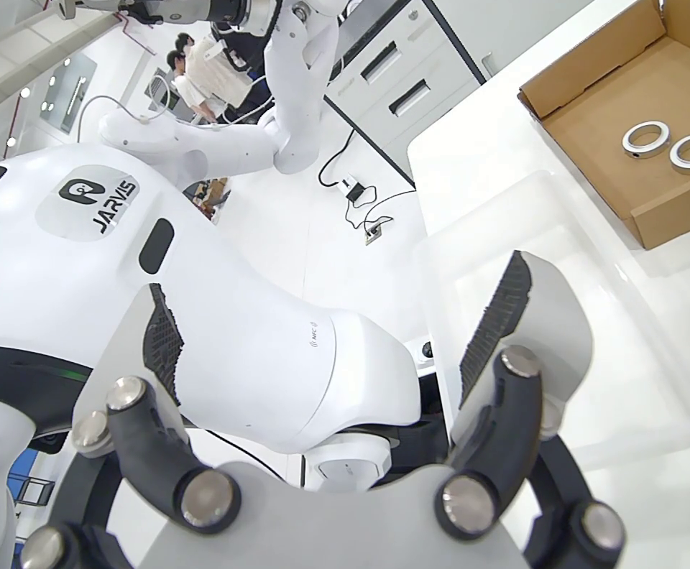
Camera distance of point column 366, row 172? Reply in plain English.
From the lens, point column 366, row 172 is about 224.3 centimetres away.

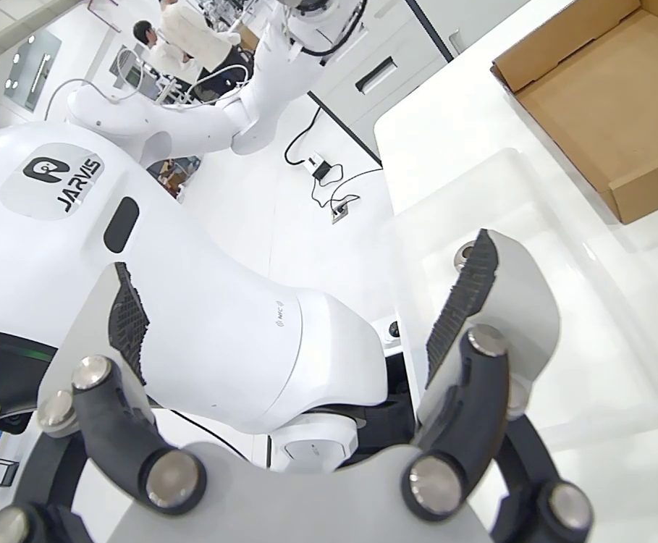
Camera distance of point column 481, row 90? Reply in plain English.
From the lens, point column 481, row 90 is about 61.4 centimetres away.

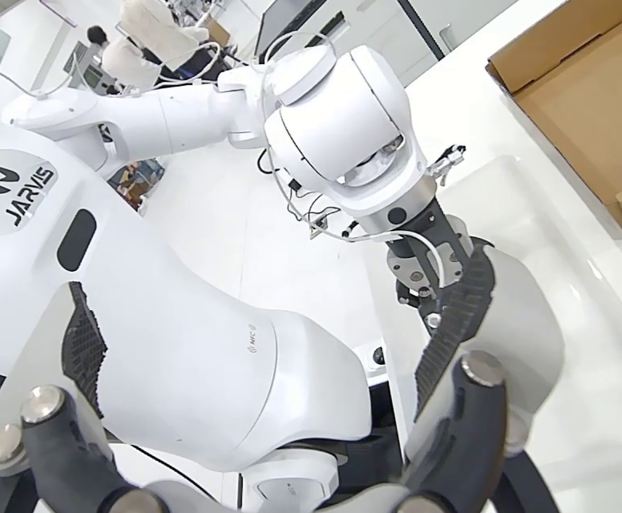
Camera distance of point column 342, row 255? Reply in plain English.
From the lens, point column 342, row 255 is about 166.3 centimetres away.

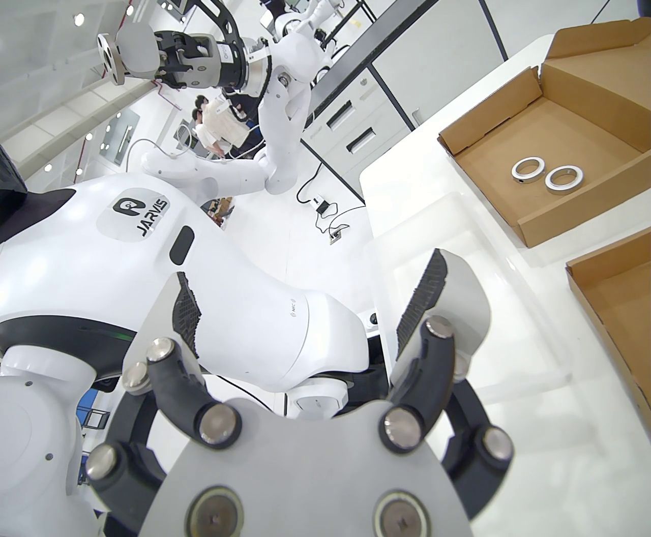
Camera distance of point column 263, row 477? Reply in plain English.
From the lens, point column 263, row 477 is about 5.0 centimetres away.

